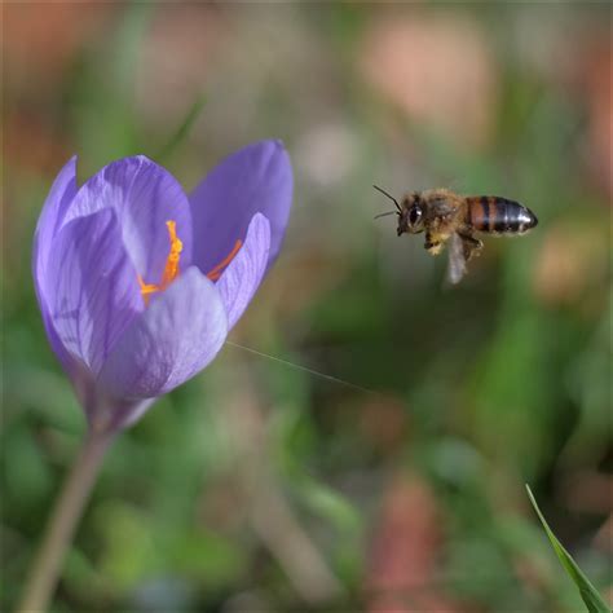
I'd like the real length of the bee in flight at (458, 221), please. (in mm) Answer: 16 millimeters
What's the distance from my viewpoint to the bee in flight at (458, 221) in mm? Answer: 167 millimeters
